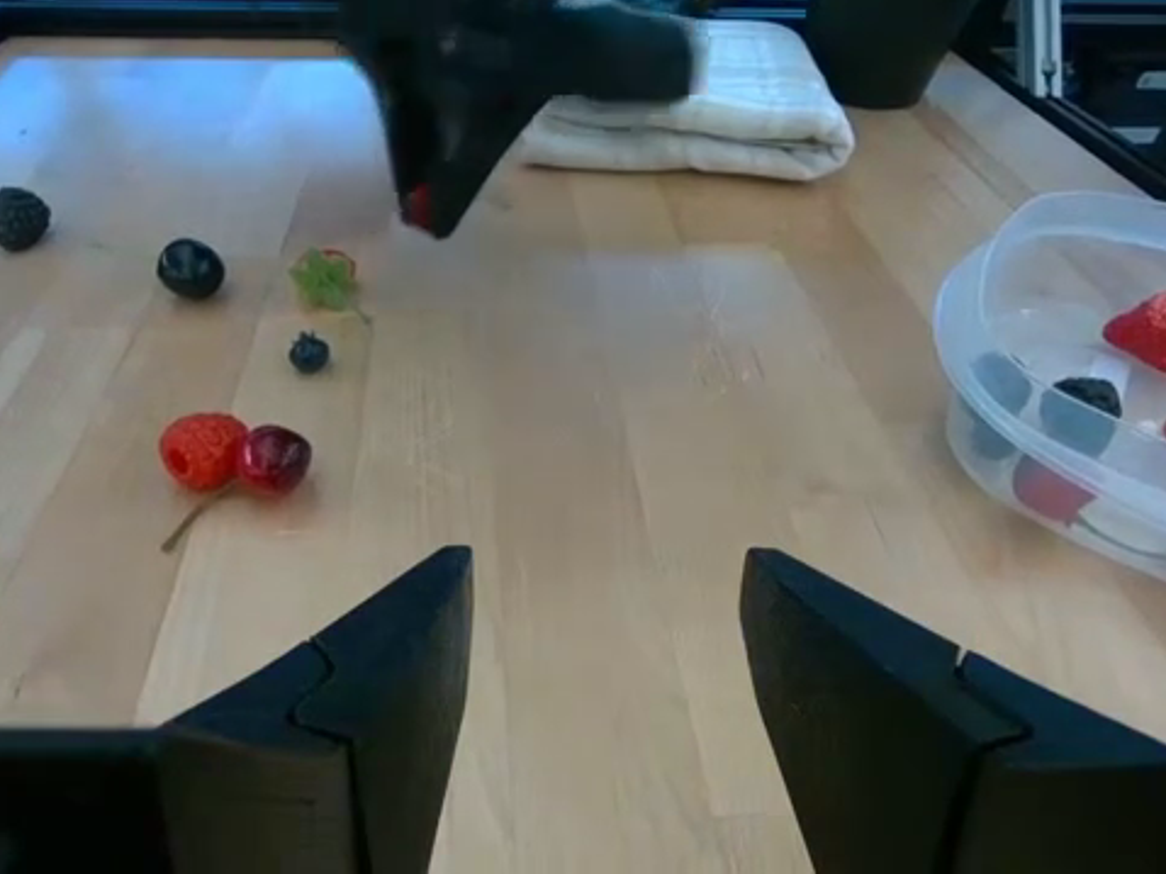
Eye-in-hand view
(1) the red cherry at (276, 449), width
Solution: 2.1 cm
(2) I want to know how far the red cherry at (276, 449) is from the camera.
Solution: 24.1 cm
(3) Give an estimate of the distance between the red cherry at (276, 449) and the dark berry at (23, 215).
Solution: 20.6 cm
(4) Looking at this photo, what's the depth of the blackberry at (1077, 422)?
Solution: 21.9 cm
